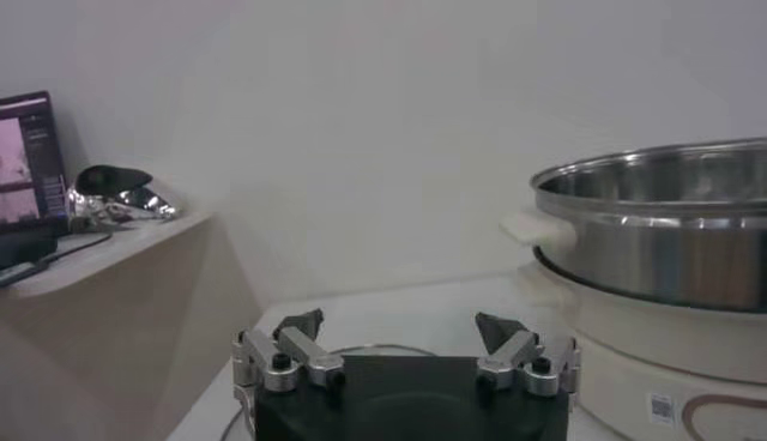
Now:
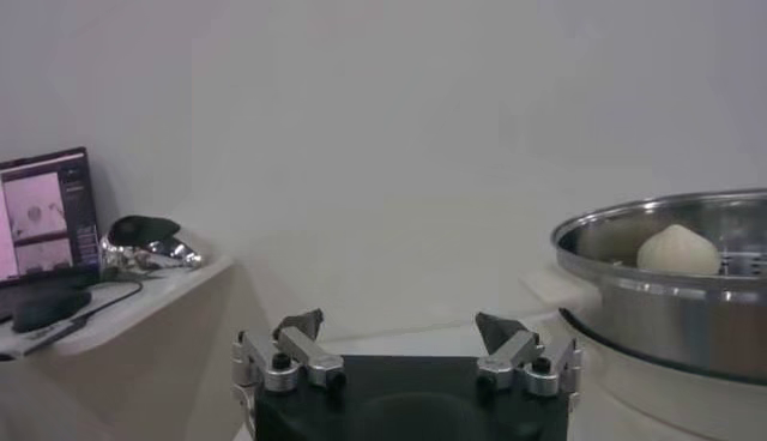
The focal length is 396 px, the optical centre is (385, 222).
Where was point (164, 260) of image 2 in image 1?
[137, 212]
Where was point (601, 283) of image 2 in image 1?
[578, 221]
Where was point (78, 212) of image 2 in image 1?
[43, 161]
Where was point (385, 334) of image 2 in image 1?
[364, 291]
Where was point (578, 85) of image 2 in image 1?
[565, 38]
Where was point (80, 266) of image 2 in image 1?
[47, 218]
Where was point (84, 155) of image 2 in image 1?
[47, 100]
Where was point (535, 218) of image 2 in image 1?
[516, 176]
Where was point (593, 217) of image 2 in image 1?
[574, 168]
